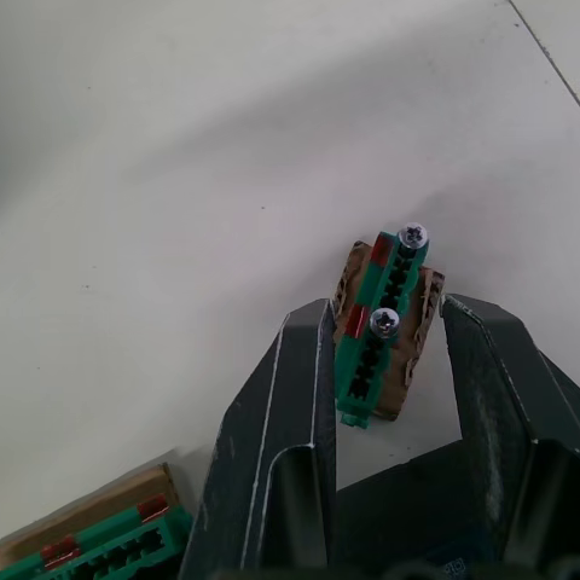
required jaw opening for the small green terminal block at pixel (377, 313) (centimeters) = 1.2
the small green terminal block at pixel (377, 313) camera distance (centimeters) = 11.3
the small green terminal block at pixel (377, 313) longest visible dimension (centimeters) = 5.1
